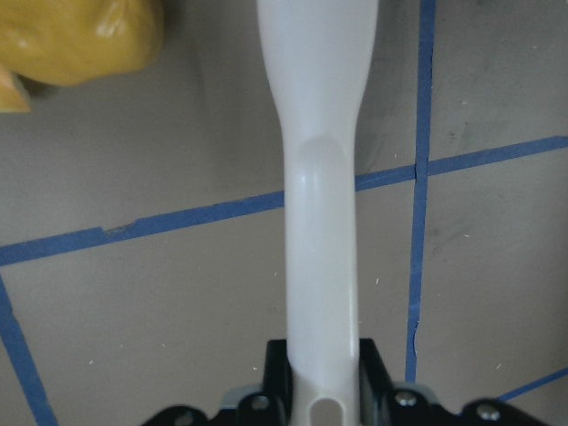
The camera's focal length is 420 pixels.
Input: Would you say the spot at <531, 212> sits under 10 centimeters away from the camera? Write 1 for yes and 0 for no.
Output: 0
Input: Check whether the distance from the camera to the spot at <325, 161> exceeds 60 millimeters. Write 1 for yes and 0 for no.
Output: 1
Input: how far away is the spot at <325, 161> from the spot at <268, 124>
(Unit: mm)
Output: 93 millimeters
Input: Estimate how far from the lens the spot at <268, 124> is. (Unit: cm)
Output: 22.3 centimeters
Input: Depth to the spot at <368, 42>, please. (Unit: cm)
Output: 14.0 centimeters
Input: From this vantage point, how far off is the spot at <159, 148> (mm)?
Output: 208 millimeters
